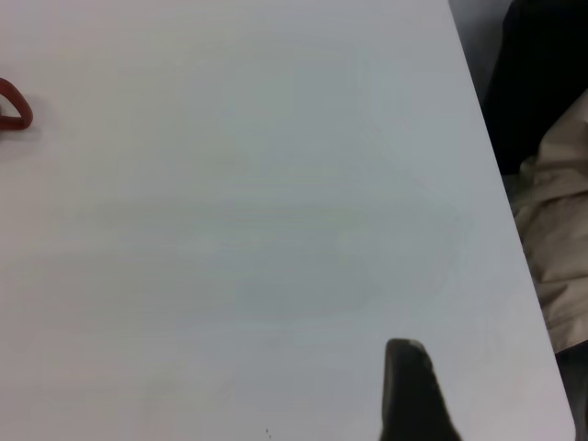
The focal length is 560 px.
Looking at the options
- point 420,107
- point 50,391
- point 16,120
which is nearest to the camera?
point 50,391

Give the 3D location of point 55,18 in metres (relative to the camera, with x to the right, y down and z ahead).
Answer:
(-0.252, -0.224, 0.610)

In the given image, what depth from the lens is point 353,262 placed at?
0.491 metres

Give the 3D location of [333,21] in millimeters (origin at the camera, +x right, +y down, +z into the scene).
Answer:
(51, -234, 645)

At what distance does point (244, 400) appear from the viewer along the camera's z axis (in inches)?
16.72

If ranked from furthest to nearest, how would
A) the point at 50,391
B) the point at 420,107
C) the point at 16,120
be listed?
the point at 420,107 → the point at 16,120 → the point at 50,391

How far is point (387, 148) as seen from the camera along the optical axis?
0.559m

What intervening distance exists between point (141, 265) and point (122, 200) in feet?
0.223

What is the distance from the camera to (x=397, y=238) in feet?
1.666

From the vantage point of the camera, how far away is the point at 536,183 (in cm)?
89.9

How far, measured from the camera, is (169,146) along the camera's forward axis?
1.765 ft

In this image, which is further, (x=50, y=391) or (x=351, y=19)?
(x=351, y=19)

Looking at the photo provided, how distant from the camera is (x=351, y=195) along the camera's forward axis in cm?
52.7

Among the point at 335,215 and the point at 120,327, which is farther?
the point at 335,215

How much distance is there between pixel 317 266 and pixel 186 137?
0.184m

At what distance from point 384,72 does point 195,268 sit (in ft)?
1.007

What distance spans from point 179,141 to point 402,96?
240 millimetres

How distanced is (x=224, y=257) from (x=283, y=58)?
0.820 ft

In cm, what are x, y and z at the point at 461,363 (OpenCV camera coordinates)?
(13.9, 11.2, 45.4)

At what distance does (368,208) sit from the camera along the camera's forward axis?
0.522m

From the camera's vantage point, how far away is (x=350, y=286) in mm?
480

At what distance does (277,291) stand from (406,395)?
376mm

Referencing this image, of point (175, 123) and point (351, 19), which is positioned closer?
point (175, 123)
